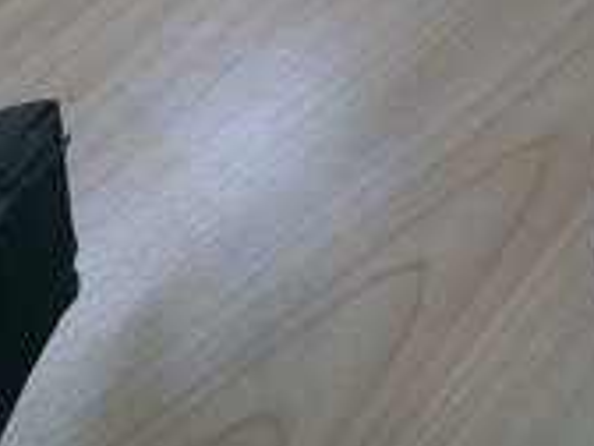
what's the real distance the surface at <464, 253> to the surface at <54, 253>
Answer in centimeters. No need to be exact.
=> Estimated: 8 centimeters.
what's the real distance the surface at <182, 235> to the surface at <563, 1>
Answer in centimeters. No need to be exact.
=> Estimated: 10 centimeters.
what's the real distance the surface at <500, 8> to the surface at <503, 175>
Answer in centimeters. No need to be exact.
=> Estimated: 4 centimeters.
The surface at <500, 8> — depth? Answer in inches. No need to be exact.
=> Depth: 7 inches.
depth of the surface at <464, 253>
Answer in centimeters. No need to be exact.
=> Estimated at 15 centimeters.
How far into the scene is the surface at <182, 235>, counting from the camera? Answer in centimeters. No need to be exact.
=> The surface at <182, 235> sits about 15 centimeters away.
